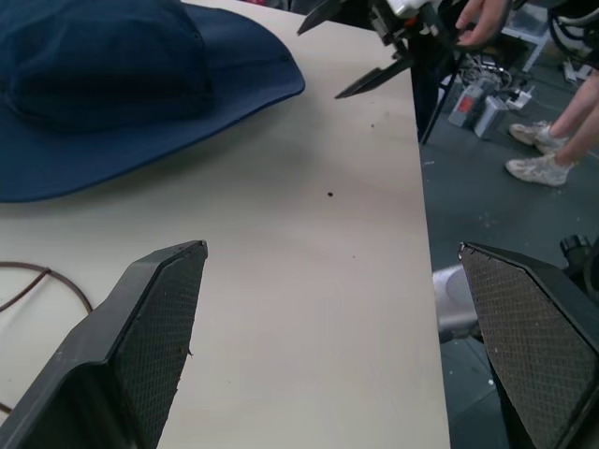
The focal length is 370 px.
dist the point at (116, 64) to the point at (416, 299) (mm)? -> 316
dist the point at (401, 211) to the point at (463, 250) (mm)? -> 253
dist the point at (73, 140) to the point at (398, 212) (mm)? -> 303
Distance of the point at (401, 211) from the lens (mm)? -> 352
